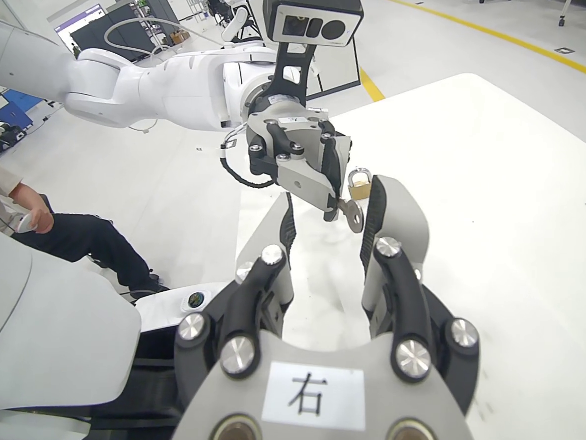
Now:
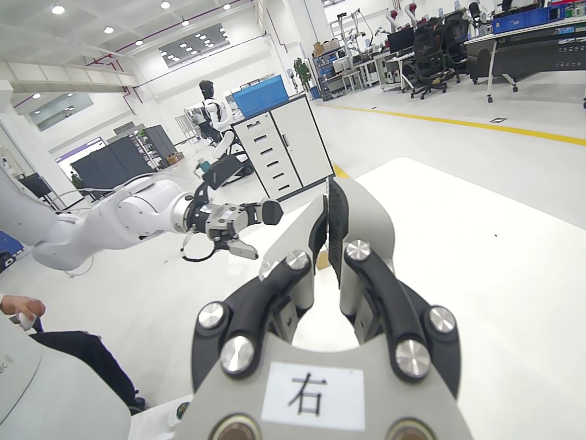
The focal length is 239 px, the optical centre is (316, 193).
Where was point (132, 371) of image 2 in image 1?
[145, 251]
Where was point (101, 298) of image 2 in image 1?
[112, 182]
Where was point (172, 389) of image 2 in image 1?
[185, 270]
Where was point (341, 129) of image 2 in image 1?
[376, 25]
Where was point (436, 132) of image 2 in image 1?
[490, 49]
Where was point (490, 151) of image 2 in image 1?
[545, 86]
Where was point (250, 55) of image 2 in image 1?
out of view
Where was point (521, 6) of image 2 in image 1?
out of view
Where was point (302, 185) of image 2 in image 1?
[322, 89]
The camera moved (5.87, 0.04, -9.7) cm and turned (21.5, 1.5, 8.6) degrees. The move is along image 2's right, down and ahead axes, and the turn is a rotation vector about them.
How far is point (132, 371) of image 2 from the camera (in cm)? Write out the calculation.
Same point in image 1: (145, 251)
Lens distortion: too large to triangulate
Depth by eye ≈ 145.6 cm
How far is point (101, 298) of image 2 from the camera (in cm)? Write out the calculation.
Same point in image 1: (112, 182)
Lens distortion: too large to triangulate
Depth by eye ≈ 243.0 cm
